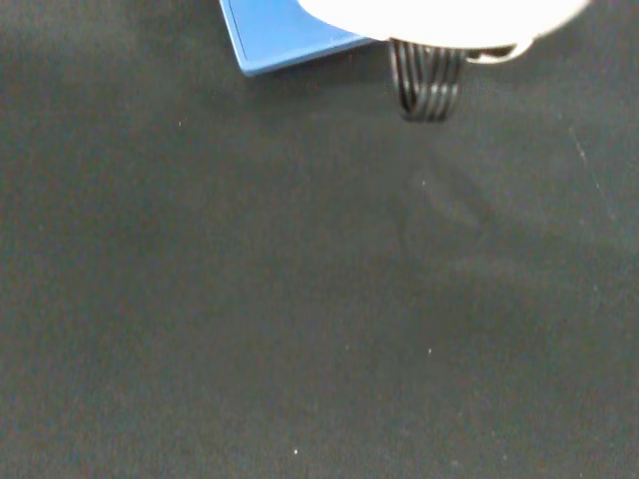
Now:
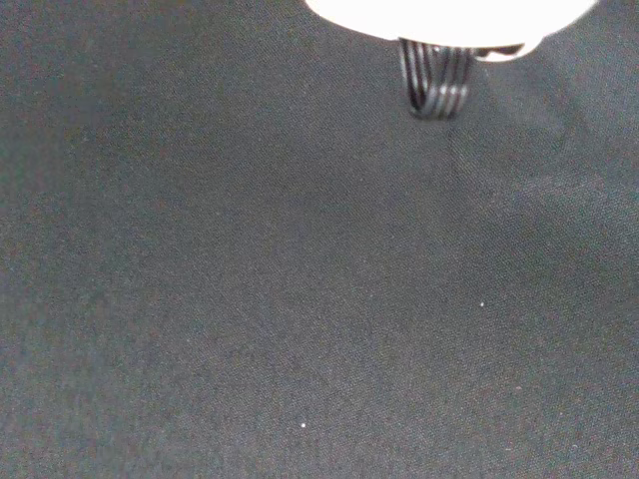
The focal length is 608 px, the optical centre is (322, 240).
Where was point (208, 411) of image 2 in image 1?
[220, 448]
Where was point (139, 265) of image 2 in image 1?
[165, 332]
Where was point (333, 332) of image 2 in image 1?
[319, 380]
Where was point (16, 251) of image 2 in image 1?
[64, 324]
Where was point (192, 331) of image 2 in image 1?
[207, 383]
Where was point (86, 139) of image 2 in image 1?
[124, 235]
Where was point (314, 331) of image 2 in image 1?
[304, 379]
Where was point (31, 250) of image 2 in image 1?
[77, 323]
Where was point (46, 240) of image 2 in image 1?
[89, 314]
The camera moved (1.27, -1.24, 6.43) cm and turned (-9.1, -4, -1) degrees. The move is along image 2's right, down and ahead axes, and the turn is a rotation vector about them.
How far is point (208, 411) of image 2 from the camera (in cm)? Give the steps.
Match in image 1: (220, 448)
Lens distortion: small
Corrected for the turn = (220, 448) rotated by (9.1, 4, 1) degrees = (264, 342)
Disparity in y = 342 - 411 = -69 px
Pixels from centre = 342 - 240 = 102 px
Depth = (focal length * move down - pixels from centre * move ahead) / disparity = (608 * (-1.24) - 102 * 6.43) / (-69) = (-753.92 - 655.86) / (-69) = -1409.78 / (-69) = 20.4 cm
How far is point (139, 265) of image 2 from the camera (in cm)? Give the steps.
Match in image 1: (165, 332)
Lens distortion: small
Corrected for the turn = (165, 332) rotated by (9.1, 4, 1) degrees = (210, 232)
Disparity in x = 210 - 139 = 71 px
Pixels from centre = 210 - 322 = -112 px
Depth = (focal length * move right - pixels from centre * move ahead) / disparity = (608 * 1.27 - (-112) * 6.43) / 71 = (772.16 - (-720.16)) / 71 = 1492.32 / 71 = 21.0 cm
